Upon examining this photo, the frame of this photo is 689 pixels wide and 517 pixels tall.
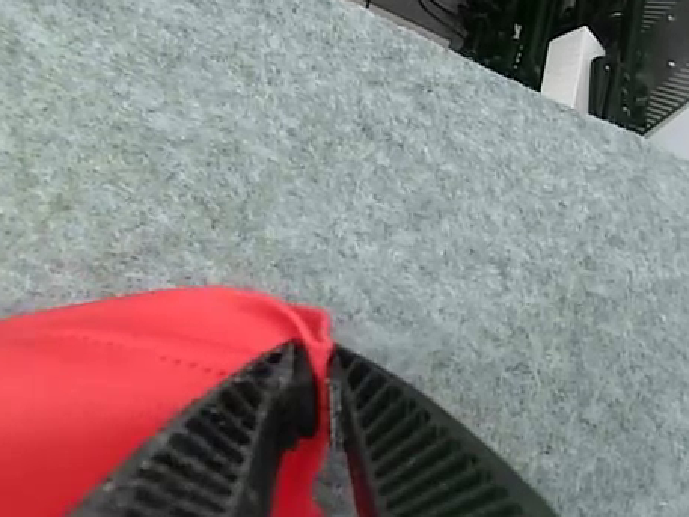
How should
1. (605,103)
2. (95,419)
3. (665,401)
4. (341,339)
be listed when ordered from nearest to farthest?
1. (95,419)
2. (341,339)
3. (665,401)
4. (605,103)

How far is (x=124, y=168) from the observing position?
19.5 cm

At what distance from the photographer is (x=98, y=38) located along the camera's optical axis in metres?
0.207

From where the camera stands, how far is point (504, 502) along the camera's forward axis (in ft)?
0.305

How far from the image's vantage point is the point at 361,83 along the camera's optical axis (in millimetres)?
226

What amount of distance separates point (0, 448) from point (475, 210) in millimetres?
149

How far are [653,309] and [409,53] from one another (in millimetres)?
120

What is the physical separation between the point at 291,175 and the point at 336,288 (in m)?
0.038

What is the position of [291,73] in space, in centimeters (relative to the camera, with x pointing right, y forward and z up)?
(-1.7, 22.1, 5.9)

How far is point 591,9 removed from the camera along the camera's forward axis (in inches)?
39.38

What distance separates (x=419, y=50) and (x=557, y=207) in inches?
2.83

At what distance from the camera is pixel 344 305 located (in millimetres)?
196

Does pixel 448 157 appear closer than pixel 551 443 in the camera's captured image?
No

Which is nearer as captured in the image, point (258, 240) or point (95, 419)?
point (95, 419)

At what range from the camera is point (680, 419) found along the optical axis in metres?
0.213

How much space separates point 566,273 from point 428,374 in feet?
0.203

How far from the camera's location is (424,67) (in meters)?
0.236

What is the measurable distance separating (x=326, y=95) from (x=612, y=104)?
0.754m

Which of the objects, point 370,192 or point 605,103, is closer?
point 370,192

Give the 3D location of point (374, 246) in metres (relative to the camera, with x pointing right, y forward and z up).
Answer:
(0.009, 0.206, 0.004)

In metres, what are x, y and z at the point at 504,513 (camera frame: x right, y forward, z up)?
(0.022, 0.091, -0.034)

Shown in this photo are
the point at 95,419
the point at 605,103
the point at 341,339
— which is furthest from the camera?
the point at 605,103

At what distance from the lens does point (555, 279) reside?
22.0 cm
